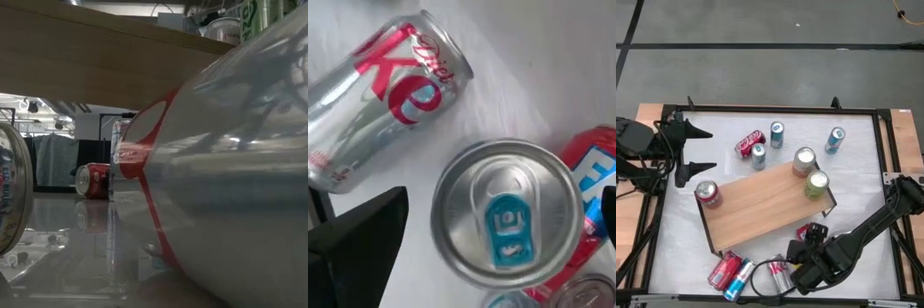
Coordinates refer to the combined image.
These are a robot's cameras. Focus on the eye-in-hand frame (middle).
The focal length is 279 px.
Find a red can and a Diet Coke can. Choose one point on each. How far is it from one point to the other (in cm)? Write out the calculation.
Red can: at (611, 167), depth: about 16.6 cm
Diet Coke can: at (371, 97), depth: about 15.3 cm
Offset across the image: about 14.4 cm
Depth offset = 16.6 - 15.3 = 1.3 cm
Distance = sqrt(offset across the image^2 + depth offset^2) = sqrt(14.4^2 + 1.3^2) = 14.5 cm
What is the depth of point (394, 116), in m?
0.160
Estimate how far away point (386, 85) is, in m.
0.153
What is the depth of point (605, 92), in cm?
22.7
